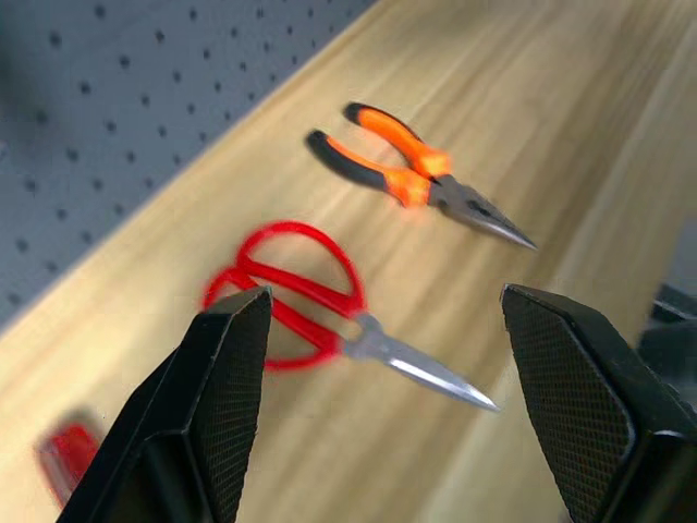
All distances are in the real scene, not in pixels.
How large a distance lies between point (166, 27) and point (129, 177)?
90mm

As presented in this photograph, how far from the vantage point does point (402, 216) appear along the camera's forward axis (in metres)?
0.262

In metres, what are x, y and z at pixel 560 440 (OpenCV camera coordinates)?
(0.039, 0.033, 0.077)

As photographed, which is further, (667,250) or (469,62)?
(469,62)

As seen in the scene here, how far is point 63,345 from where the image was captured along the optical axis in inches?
8.96

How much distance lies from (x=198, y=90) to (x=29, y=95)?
101 mm

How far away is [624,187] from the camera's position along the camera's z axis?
0.268 metres

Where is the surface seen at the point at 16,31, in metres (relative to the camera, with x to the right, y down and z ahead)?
(-0.138, -0.096, 0.178)

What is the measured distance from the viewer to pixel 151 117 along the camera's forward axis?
0.257m

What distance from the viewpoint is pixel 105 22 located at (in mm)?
205

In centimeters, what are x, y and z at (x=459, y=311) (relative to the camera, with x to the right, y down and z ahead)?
(6.1, 2.7, 23.3)

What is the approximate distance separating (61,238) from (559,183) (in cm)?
30.5

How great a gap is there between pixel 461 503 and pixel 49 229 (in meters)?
0.258

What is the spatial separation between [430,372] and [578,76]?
259 mm

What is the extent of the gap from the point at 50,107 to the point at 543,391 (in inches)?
9.50

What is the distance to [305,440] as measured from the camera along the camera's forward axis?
20.2cm

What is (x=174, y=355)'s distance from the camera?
72mm

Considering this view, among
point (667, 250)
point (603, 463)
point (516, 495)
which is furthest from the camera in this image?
point (667, 250)

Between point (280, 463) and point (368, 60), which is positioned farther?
point (368, 60)

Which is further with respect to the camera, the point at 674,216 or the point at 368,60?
the point at 368,60

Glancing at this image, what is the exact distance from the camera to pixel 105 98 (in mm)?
226

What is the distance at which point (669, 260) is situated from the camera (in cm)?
24.4

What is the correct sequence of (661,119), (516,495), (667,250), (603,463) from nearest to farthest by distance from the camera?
(603,463)
(516,495)
(667,250)
(661,119)
